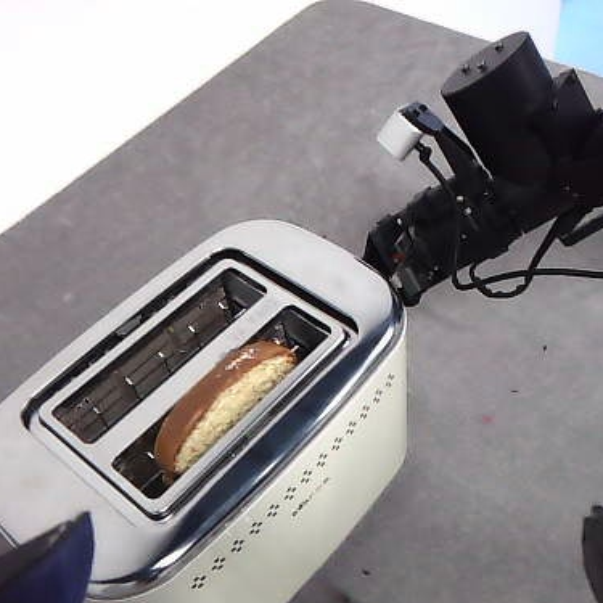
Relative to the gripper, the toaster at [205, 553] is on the left.
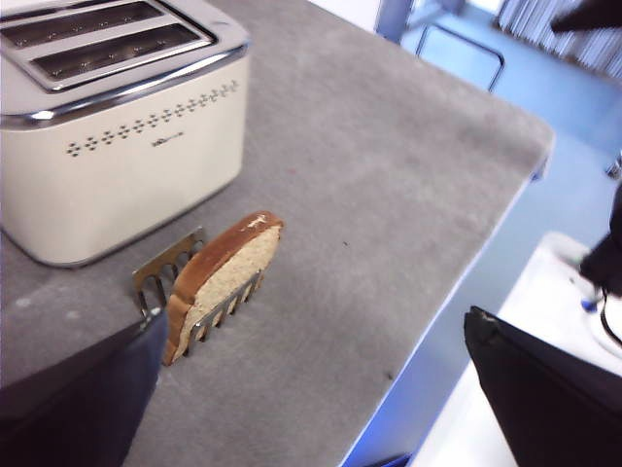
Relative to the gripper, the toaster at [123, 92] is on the left.
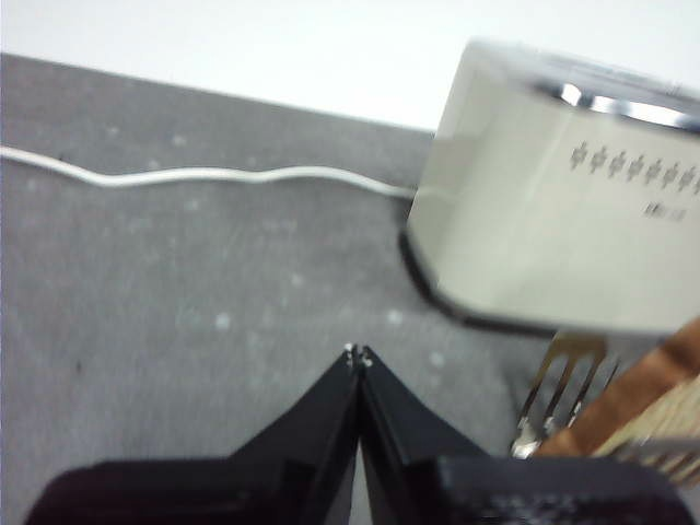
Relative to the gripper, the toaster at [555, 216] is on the right.
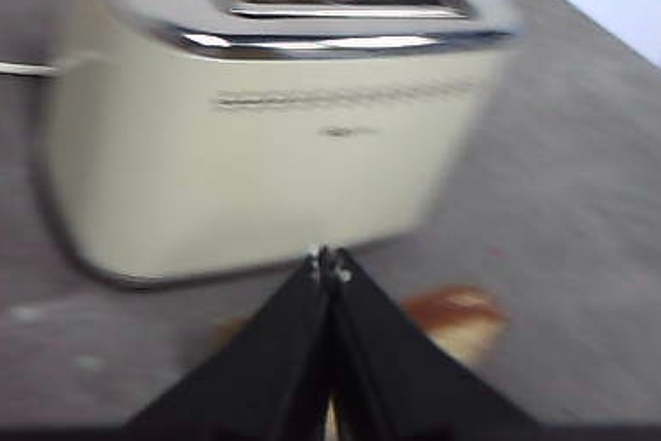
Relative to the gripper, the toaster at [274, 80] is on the left.
